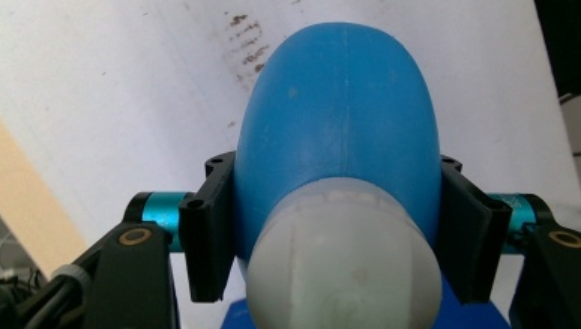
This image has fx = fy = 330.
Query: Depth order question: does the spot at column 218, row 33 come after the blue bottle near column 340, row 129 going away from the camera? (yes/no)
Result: yes
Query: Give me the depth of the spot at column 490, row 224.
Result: Roughly 0.074 meters from the viewpoint.
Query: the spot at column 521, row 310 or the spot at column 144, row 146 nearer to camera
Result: The spot at column 521, row 310, by the look of it.
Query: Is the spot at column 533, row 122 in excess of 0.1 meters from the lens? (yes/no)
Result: yes
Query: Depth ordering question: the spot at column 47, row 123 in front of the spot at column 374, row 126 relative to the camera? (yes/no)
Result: no
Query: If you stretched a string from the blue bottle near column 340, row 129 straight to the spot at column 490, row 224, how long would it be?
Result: My estimate is 0.042 meters.
